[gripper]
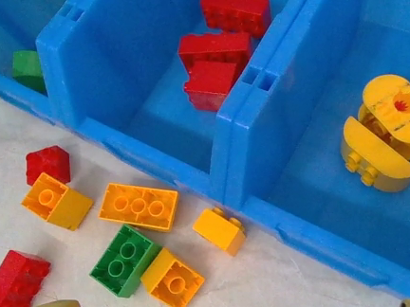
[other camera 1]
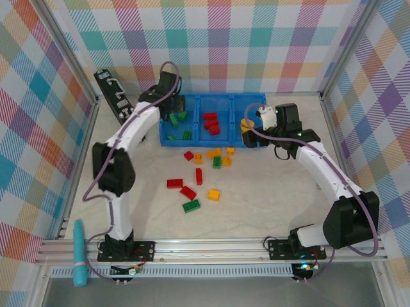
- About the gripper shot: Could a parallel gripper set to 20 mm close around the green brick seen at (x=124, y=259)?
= No.
